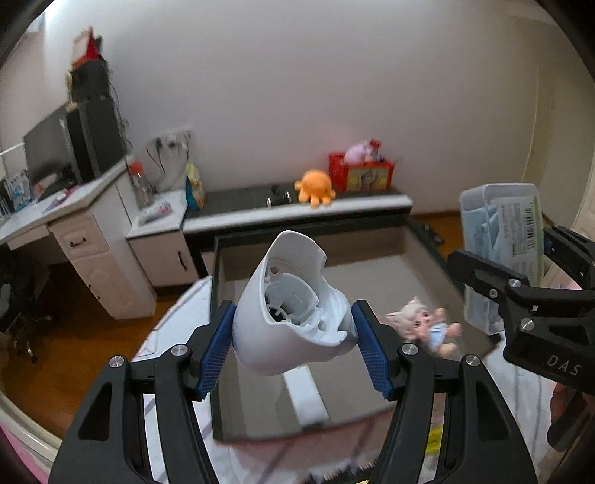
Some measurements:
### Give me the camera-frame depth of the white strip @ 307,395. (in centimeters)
In camera coordinates, the white strip @ 307,395 has a depth of 15 centimeters.

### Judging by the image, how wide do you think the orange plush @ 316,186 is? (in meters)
The orange plush @ 316,186 has a width of 0.17 meters.

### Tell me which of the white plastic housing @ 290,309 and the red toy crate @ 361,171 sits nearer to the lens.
Of the white plastic housing @ 290,309 and the red toy crate @ 361,171, the camera is closer to the white plastic housing.

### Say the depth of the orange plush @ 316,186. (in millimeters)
The z-distance from the camera to the orange plush @ 316,186 is 1032 millimeters.

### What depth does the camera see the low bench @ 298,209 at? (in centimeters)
Measured from the camera, the low bench @ 298,209 is 104 centimeters away.

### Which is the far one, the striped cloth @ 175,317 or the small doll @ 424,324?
Looking at the striped cloth @ 175,317 and the small doll @ 424,324, the one further back is the striped cloth.

